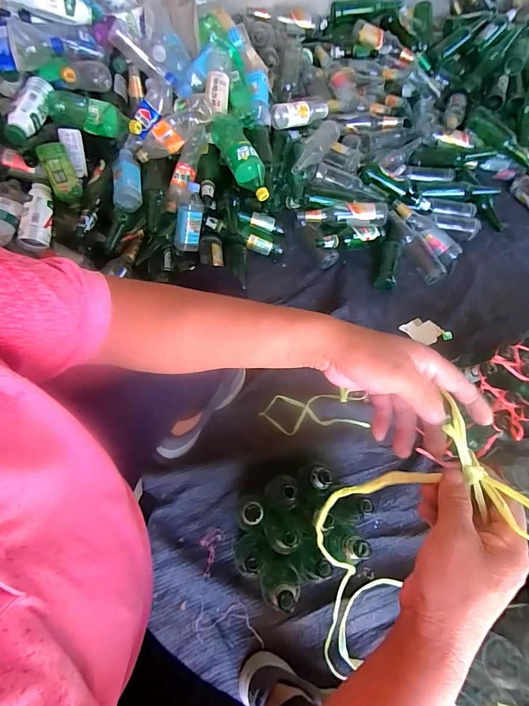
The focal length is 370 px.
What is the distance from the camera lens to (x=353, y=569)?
689mm

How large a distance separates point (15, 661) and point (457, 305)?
1153 mm

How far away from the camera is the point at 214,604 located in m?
0.768

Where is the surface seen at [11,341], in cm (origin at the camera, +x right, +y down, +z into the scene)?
(-20.3, -1.0, 30.3)

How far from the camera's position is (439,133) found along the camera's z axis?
4.060 ft

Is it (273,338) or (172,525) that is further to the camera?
(172,525)

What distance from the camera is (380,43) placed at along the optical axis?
127.3cm

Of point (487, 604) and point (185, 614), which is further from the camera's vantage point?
point (185, 614)

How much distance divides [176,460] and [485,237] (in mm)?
1180

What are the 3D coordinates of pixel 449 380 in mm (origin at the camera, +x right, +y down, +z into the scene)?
(175, 25, 343)

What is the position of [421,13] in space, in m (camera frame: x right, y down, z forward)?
(0.560, -1.212, 1.260)

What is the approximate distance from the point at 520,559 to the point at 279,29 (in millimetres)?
1627

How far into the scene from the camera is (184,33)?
96.3cm

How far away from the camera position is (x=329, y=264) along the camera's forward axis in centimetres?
109.8

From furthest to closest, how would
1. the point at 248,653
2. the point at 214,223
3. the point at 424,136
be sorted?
the point at 424,136 → the point at 214,223 → the point at 248,653

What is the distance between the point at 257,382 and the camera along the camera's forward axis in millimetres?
967

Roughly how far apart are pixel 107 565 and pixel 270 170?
0.937 meters

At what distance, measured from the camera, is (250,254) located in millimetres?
1120

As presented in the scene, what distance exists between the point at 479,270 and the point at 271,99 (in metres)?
0.852

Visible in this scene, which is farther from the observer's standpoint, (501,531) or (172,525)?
(172,525)

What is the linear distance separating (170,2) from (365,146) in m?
0.695

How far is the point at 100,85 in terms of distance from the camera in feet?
3.011

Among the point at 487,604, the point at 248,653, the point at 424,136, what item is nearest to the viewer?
the point at 487,604
